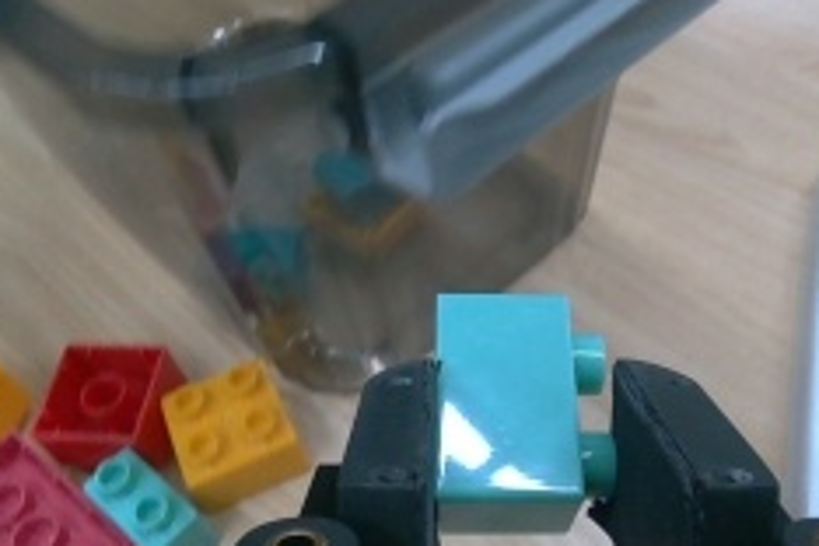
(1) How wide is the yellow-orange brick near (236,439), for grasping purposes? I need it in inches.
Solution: Roughly 1.2 inches.
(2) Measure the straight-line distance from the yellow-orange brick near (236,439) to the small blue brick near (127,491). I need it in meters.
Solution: About 0.030 meters, straight-line.
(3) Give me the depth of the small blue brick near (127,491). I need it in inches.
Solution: Its depth is about 7.8 inches.
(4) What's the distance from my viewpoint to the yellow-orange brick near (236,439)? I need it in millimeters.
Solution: Maybe 207 millimeters.
